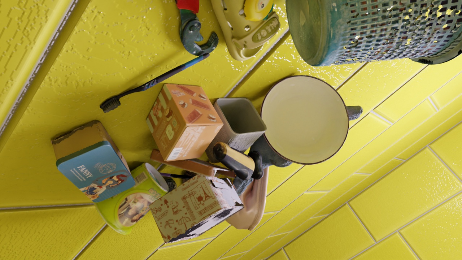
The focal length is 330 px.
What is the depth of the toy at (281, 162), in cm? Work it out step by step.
Opposite edges: (232, 183), (360, 106)
Actual span ~ 35.0 cm
Span in pixels = sqrt((360 - 232)**2 + (183 - 106)**2) = 149 px
Distance = focal length * actual span / span in pixels = 330 * 35.0 / 149 = 77.5 cm
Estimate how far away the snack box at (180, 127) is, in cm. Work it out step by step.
Opposite edges: (181, 84), (181, 160)
Actual span ~ 13.1 cm
Span in pixels = 160 - 84 = 76 px
Distance = focal length * actual span / span in pixels = 330 * 13.1 / 76 = 56.9 cm
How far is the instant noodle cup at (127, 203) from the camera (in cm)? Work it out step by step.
Opposite edges: (106, 223), (161, 175)
Actual span ~ 15.3 cm
Span in pixels = sqrt((161 - 106)**2 + (223 - 175)**2) = 73 px
Distance = focal length * actual span / span in pixels = 330 * 15.3 / 73 = 69.2 cm
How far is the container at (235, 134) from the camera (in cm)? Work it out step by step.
Opposite edges: (218, 98), (218, 162)
Actual span ~ 13.2 cm
Span in pixels = 162 - 98 = 64 px
Distance = focal length * actual span / span in pixels = 330 * 13.2 / 64 = 68.1 cm
